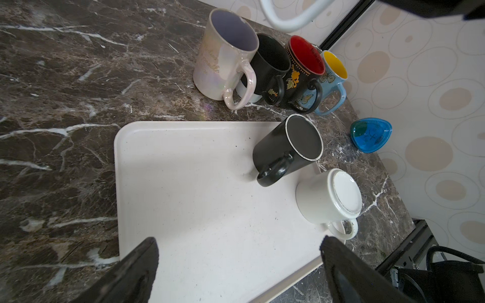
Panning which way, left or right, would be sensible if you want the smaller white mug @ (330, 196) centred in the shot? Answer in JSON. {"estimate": "right"}
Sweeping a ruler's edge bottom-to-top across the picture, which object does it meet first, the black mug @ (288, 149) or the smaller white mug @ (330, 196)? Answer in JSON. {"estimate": "the smaller white mug"}
